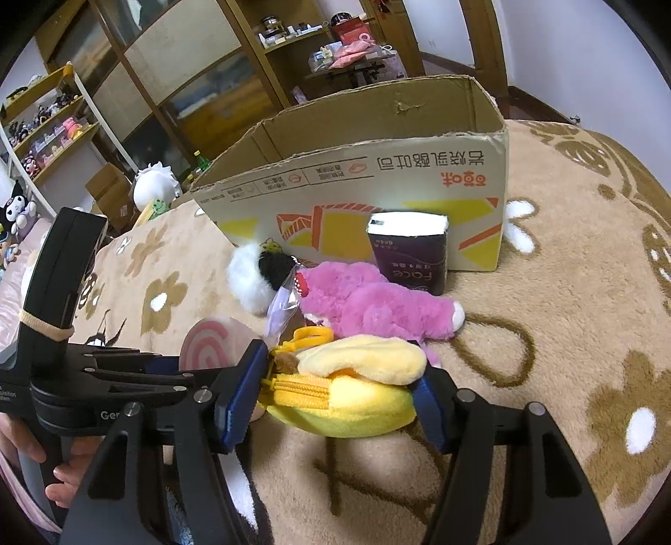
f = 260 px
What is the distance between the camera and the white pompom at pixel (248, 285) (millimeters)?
209 millimetres

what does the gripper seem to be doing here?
picking up a soft toy

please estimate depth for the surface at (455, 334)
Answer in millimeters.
154 millimetres

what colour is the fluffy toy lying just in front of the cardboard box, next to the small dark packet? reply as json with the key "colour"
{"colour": "pink"}

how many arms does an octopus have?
eight

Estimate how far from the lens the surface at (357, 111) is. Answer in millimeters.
229 millimetres

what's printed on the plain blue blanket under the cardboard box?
it's brown and tan, with flowers

